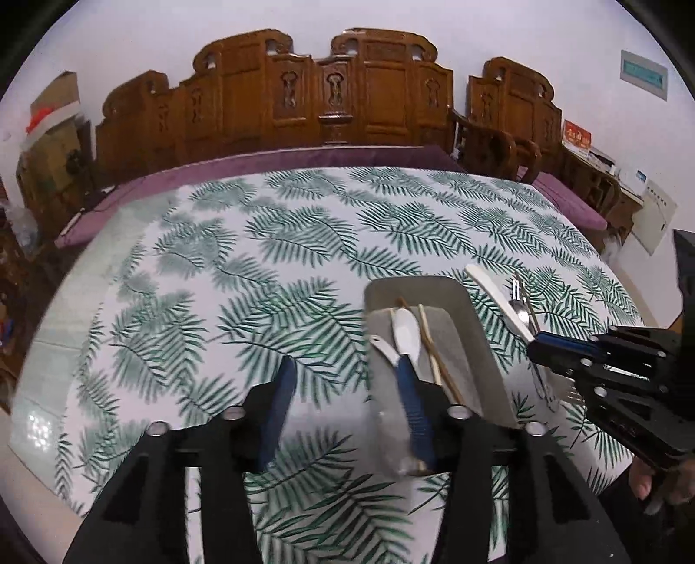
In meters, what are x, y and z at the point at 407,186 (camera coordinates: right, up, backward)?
(0.141, 0.256, -0.580)

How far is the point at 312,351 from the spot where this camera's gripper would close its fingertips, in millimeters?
170

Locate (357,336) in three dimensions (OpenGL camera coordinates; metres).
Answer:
(0.012, -0.048, -0.308)

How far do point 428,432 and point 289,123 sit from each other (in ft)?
4.430

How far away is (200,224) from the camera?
476 mm

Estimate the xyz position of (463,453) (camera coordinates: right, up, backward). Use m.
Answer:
(0.031, -0.042, -0.057)

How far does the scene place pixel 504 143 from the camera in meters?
0.690

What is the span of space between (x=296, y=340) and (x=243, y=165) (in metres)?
0.986

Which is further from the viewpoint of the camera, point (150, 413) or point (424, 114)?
point (424, 114)

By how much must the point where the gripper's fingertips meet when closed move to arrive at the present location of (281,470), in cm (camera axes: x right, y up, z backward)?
(-6.1, -12.8, -7.4)

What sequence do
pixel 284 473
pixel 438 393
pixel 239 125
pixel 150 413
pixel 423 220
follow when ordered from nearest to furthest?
1. pixel 438 393
2. pixel 284 473
3. pixel 150 413
4. pixel 423 220
5. pixel 239 125

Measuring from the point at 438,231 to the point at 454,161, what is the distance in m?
0.831

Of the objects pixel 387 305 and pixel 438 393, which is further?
pixel 387 305

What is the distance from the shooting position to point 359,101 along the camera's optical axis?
3.372 feet

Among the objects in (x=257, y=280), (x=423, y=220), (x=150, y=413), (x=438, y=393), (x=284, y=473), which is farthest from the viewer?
(x=423, y=220)

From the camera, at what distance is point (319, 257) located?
1.316 ft

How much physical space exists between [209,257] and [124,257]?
0.240 m

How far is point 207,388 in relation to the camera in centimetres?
25.5

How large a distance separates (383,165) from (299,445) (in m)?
1.003

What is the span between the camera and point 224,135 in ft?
3.463

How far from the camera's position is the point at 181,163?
109.7cm

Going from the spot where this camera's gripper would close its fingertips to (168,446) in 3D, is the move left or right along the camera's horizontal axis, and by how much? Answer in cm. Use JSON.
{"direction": "left", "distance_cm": 5.5}

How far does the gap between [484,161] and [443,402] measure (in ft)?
3.530

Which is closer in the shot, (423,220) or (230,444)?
(230,444)

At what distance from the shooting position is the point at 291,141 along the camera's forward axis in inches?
43.80

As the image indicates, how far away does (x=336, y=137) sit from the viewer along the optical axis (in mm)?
1120

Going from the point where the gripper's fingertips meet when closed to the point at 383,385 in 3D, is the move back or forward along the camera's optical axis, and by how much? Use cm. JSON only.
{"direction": "forward", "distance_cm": 13.4}
